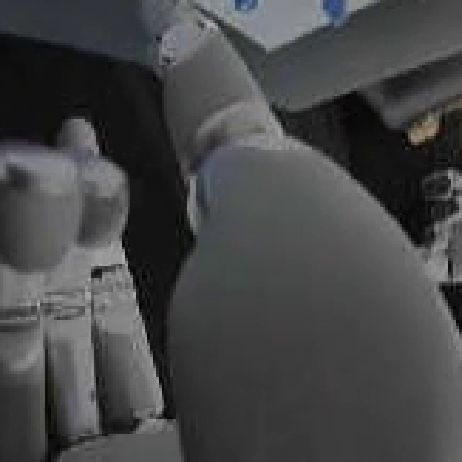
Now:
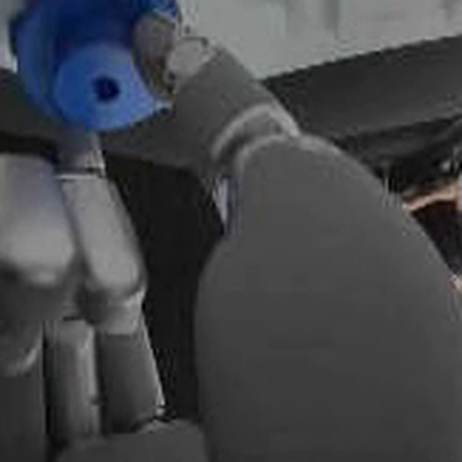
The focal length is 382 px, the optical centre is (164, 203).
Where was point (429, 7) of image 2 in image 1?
out of view
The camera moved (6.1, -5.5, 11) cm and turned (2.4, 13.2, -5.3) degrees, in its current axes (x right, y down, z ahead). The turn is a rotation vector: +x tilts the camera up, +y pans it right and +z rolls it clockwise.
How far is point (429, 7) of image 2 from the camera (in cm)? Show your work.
Same point in image 1: out of view, so can't triangulate
Depth ≈ 16.2 cm
